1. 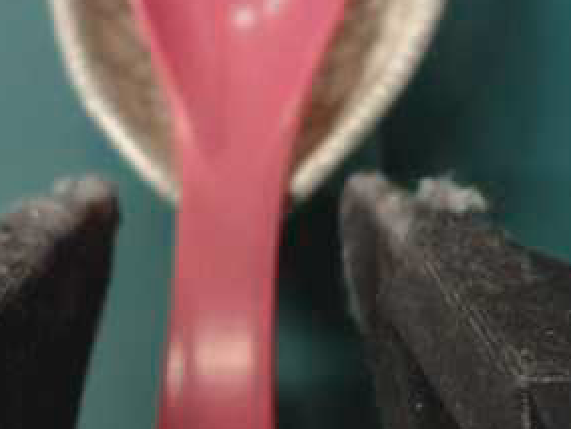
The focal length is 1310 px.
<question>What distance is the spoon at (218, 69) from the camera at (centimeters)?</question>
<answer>It's 18.9 cm away.</answer>
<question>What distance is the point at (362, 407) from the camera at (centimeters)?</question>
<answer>It's roughly 18.5 cm from the lens.</answer>
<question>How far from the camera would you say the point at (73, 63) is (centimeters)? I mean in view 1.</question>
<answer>It's 19.5 cm away.</answer>
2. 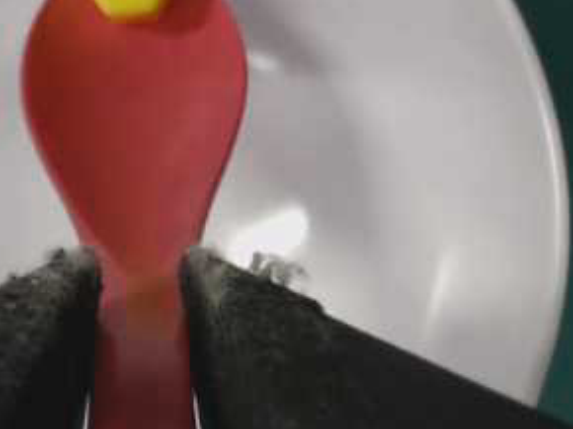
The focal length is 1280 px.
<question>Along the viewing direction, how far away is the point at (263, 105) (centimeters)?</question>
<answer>The camera is 25.1 cm from the point at (263, 105).</answer>
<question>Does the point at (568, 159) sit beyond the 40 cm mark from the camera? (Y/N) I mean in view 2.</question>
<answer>N</answer>
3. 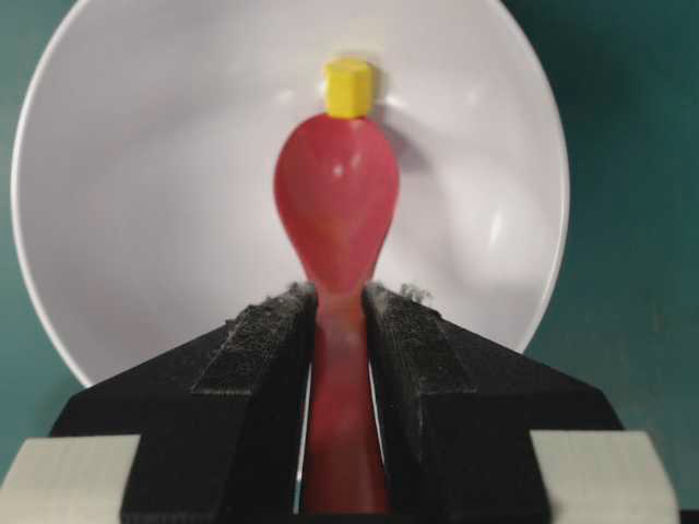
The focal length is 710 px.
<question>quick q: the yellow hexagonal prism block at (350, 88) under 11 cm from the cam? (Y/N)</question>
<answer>N</answer>
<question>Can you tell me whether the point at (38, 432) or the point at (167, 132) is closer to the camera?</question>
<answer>Going with the point at (167, 132).</answer>
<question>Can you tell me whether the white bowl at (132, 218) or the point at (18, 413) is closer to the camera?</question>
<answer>It's the white bowl at (132, 218).</answer>
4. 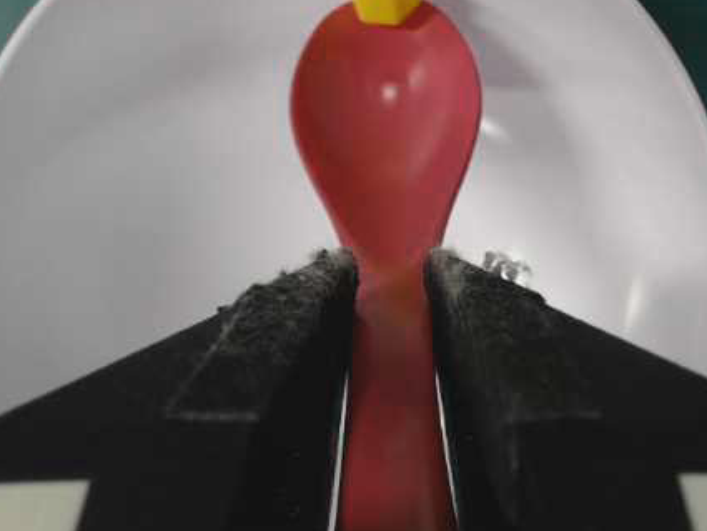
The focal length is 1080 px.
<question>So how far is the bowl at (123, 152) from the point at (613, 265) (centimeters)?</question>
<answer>About 11.1 cm apart.</answer>
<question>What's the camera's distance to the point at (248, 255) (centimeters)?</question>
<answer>About 26.0 cm.</answer>
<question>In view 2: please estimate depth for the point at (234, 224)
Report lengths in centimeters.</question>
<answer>It's about 25.1 cm away.</answer>
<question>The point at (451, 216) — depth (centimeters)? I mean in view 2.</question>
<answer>The depth is 22.8 cm.</answer>
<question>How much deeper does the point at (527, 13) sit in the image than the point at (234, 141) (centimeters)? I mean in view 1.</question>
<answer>The point at (527, 13) is 4.5 cm farther back.</answer>
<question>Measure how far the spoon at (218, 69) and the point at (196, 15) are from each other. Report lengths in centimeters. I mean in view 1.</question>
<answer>The distance is about 1.2 cm.</answer>
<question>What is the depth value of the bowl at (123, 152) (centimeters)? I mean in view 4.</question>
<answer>It's roughly 24.2 cm from the lens.</answer>
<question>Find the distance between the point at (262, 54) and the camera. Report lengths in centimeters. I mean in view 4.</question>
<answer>Approximately 24.5 cm.</answer>
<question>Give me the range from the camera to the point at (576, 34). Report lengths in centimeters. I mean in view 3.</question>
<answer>24.1 cm from the camera.</answer>
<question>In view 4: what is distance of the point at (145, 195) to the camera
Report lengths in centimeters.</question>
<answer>It's 24.9 cm away.</answer>
